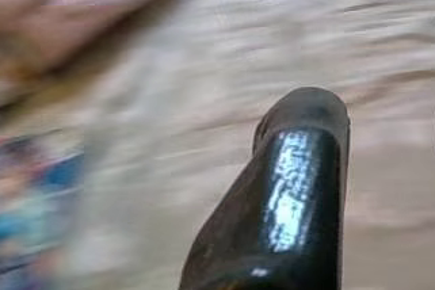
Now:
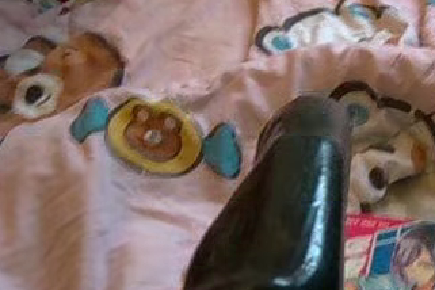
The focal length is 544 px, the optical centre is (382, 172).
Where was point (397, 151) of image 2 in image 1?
out of view
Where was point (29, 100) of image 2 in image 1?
out of view
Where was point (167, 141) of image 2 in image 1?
out of view
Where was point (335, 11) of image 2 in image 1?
out of view
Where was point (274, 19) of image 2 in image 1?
out of view
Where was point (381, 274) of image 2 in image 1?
out of view
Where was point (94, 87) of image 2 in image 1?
out of view
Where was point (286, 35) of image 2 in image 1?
out of view
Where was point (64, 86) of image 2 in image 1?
out of view
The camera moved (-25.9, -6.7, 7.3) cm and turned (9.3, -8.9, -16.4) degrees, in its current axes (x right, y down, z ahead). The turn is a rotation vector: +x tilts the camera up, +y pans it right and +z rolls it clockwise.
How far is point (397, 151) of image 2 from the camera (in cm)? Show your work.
Same point in image 1: out of view, so can't triangulate
Depth: about 47.2 cm
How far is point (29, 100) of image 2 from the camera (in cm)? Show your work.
Same point in image 1: out of view, so can't triangulate
Depth: about 53.9 cm
